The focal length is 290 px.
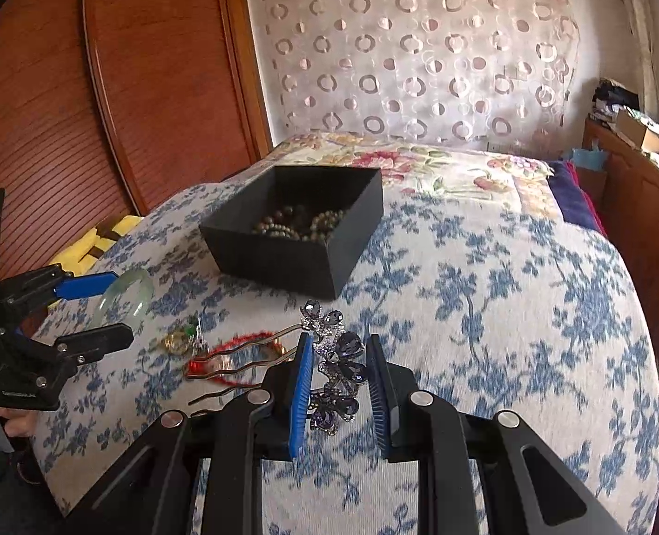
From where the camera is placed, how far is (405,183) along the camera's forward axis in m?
0.975

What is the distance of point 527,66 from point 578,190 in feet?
3.591

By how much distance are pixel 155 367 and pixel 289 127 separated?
2.365 metres

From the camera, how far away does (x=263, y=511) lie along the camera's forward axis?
110 mm

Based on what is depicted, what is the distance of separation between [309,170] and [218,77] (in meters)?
1.154

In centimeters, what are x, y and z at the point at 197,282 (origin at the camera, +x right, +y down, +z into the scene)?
(-13.2, 1.5, 26.6)

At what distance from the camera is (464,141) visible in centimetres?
175.5

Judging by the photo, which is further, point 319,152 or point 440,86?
point 440,86

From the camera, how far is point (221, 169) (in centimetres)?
120.1

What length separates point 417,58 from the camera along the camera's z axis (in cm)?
148.8

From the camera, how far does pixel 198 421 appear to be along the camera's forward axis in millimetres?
70

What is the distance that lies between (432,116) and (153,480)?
2.169m

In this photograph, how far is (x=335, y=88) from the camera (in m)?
1.846

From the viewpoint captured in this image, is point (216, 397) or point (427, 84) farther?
point (427, 84)

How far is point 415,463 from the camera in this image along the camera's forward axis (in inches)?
4.80

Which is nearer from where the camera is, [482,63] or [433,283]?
[433,283]

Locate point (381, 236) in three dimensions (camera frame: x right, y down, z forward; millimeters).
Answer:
(50, -30, 274)
